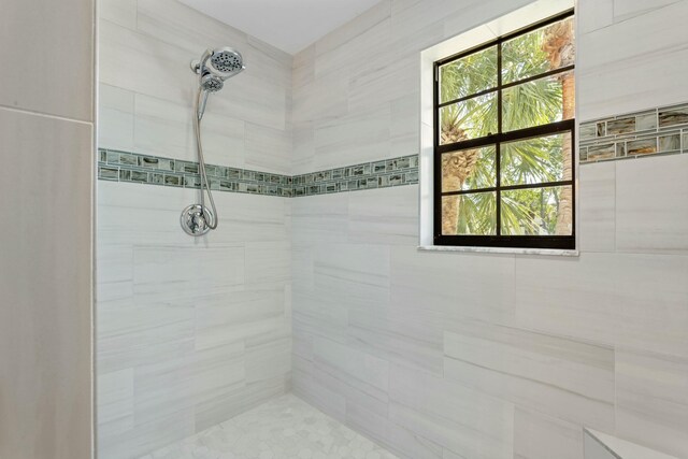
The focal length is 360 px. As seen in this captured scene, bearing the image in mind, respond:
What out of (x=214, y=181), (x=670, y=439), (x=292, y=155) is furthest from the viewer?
(x=292, y=155)

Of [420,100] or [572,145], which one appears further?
[420,100]

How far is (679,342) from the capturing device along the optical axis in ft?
3.52

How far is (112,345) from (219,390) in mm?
652

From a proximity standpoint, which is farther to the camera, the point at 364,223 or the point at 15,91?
the point at 364,223

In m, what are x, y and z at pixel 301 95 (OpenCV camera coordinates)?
(-0.28, -0.89, 2.36)

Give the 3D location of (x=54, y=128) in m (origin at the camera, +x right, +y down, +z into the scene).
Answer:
(-0.37, -0.13, 0.46)

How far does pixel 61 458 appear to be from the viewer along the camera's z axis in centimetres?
46

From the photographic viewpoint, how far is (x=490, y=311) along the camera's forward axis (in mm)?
1472

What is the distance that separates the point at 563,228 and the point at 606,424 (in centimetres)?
70

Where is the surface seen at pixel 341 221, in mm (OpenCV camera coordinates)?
(-16, -44, 2068)

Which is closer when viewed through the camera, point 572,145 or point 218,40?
point 572,145

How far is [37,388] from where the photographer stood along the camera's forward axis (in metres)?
0.44

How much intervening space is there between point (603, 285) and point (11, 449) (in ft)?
4.91

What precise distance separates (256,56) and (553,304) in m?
2.10

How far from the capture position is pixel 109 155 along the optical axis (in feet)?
5.44

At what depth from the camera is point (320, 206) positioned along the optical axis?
220 cm

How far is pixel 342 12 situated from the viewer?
6.45 ft

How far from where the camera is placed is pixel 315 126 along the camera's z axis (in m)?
2.25

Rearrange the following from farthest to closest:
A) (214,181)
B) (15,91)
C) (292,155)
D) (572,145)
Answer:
(292,155), (214,181), (572,145), (15,91)

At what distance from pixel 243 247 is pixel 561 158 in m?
1.69

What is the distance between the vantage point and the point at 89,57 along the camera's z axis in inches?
19.2

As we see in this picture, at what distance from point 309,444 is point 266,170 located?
1.59 m
